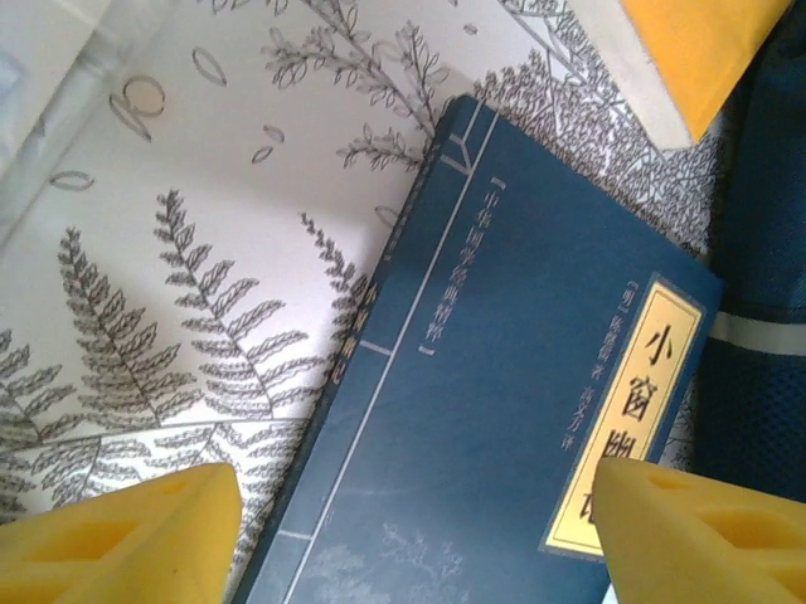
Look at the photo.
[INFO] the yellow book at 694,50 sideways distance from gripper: 84mm right
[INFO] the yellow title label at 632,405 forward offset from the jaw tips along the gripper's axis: 62mm
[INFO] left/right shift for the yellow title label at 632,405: 73mm right
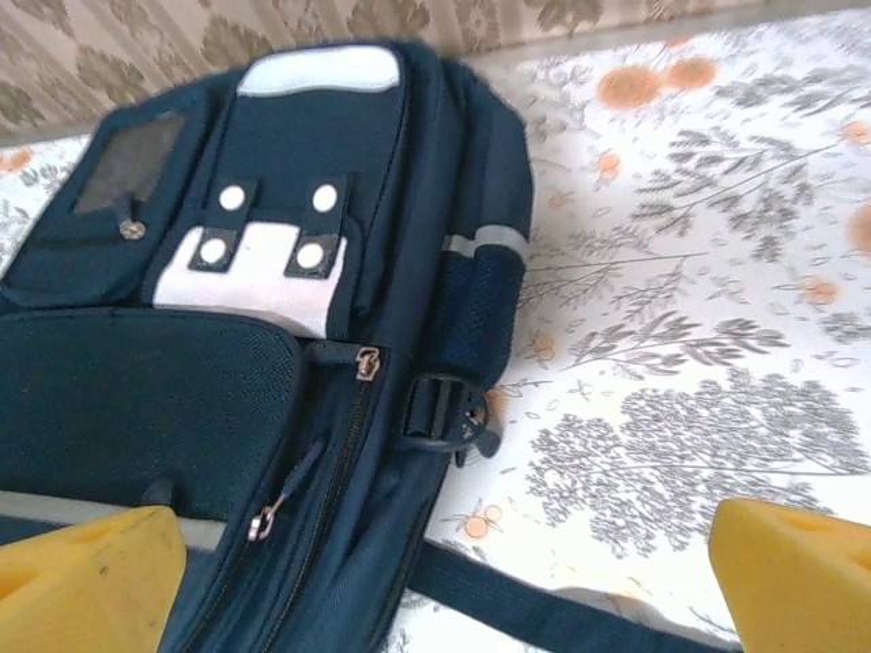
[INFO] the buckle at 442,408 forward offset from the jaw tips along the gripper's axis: 115mm
